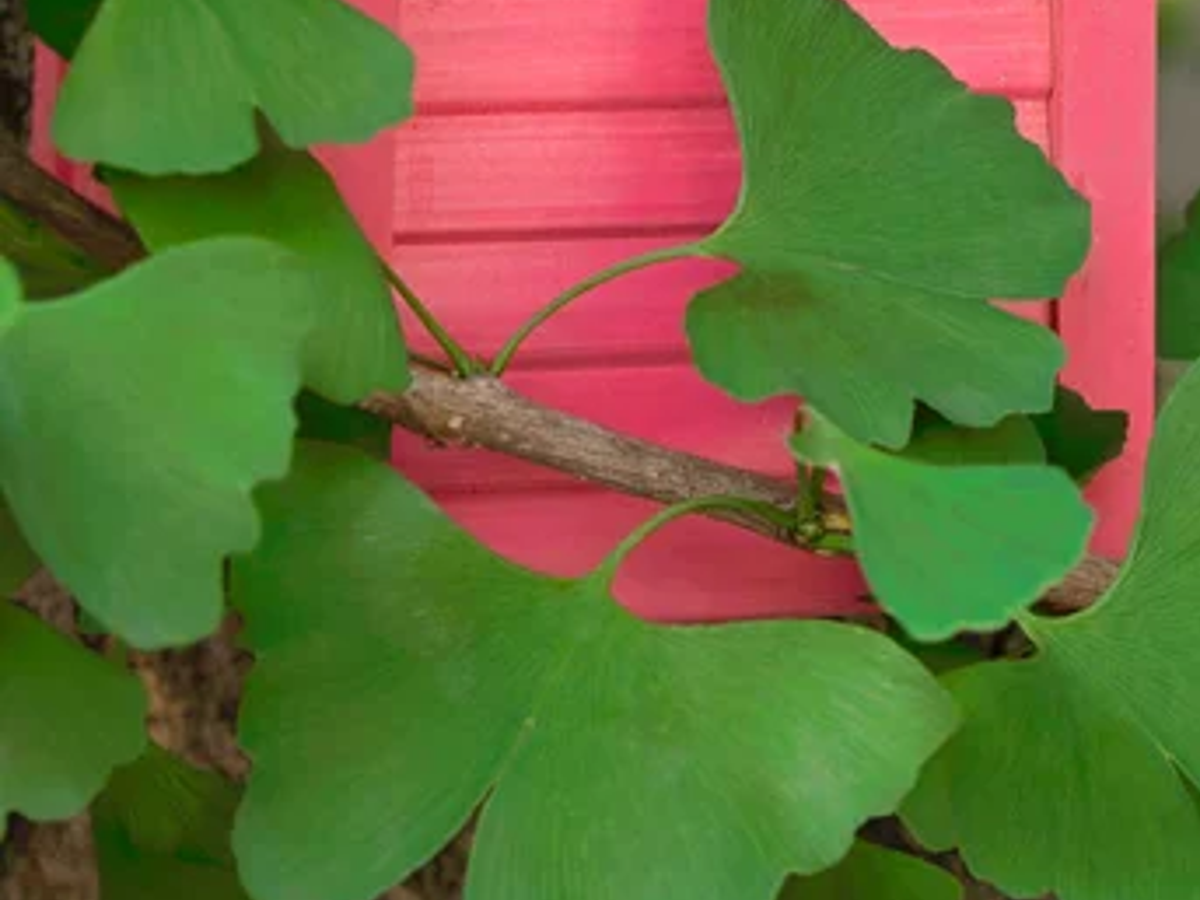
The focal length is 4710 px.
Give me a length estimate for the wooden siding slat located at (547,271). -> Roughly 8.4 cm.
